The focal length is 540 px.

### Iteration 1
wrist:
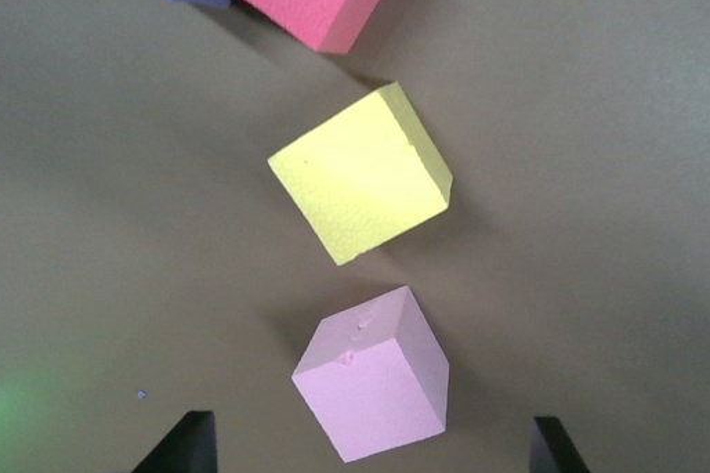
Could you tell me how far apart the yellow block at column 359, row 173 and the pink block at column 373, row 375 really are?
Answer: 10.2 cm.

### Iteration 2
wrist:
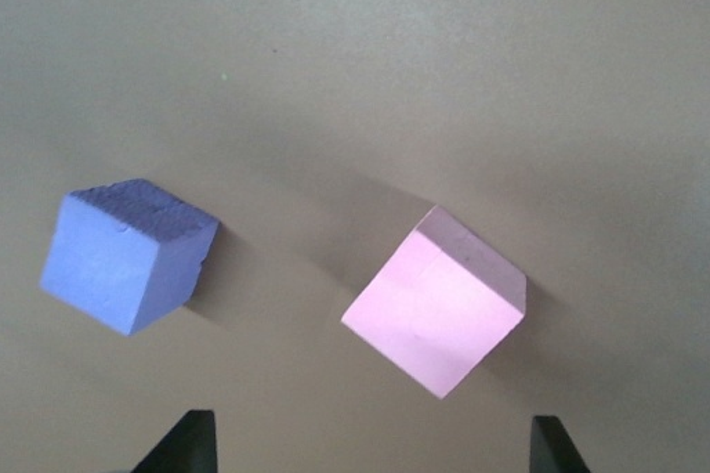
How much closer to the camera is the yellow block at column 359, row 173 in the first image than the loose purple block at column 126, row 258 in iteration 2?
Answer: 4.3 cm.
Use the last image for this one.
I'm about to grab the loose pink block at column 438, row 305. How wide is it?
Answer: 6.3 cm.
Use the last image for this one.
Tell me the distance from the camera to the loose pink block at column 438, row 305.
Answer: 24.6 cm.
